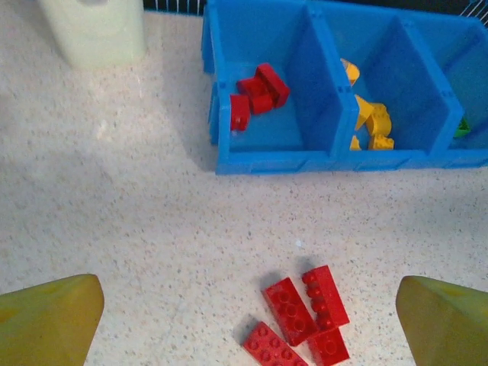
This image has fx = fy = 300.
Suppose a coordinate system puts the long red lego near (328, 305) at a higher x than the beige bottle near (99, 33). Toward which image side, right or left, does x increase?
right
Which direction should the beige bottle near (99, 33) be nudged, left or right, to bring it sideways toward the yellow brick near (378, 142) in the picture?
right
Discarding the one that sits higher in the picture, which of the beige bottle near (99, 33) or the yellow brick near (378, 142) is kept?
the yellow brick
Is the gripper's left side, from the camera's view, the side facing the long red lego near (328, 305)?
no
